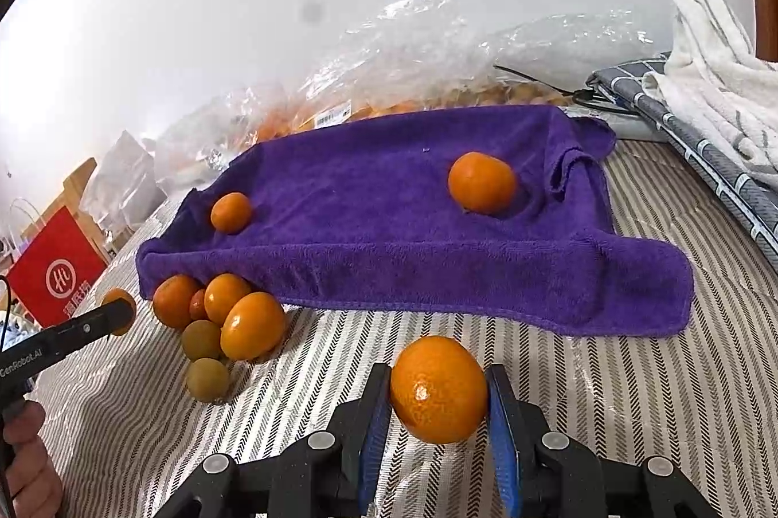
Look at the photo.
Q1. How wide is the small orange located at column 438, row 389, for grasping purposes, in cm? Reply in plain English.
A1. The breadth of the small orange located at column 438, row 389 is about 3.0 cm.

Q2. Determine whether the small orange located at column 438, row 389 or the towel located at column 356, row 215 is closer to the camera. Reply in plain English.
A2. Between the small orange located at column 438, row 389 and the towel located at column 356, row 215, the one more in the foreground is the small orange.

